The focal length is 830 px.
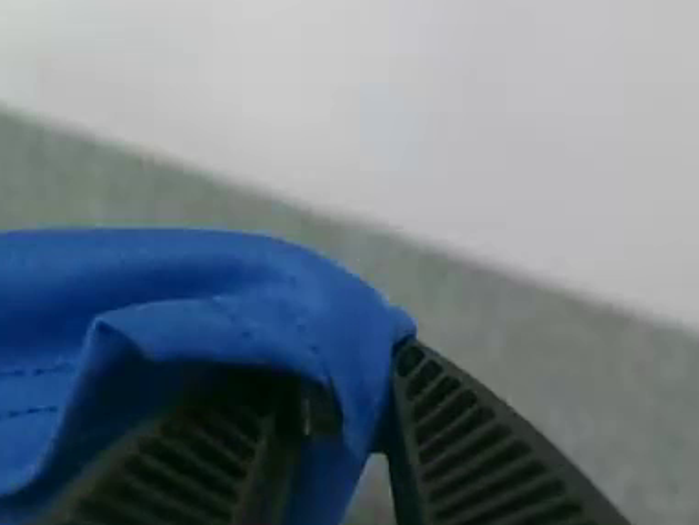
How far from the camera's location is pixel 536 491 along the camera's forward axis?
0.308ft

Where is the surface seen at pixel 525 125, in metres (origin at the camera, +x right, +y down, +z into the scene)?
(0.121, -0.093, 0.560)

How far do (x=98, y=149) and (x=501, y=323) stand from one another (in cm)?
30.7

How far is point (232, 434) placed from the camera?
10.6 centimetres

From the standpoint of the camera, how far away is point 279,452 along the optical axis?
0.111 m

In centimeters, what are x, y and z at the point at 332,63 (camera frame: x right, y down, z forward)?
(-1.1, -13.2, 54.6)

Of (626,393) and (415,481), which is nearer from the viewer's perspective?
(415,481)

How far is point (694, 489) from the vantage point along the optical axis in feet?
1.770

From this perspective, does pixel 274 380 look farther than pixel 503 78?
No

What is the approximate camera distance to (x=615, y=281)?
2.119 feet

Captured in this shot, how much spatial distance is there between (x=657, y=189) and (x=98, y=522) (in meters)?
0.557

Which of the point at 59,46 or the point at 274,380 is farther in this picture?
the point at 59,46

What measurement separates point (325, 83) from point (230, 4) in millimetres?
81

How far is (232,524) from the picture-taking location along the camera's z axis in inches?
3.69

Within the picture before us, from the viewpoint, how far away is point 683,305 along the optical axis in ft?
2.140

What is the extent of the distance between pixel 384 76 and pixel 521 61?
0.299ft

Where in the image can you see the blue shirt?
(59, 329)

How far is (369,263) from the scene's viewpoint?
0.587 meters
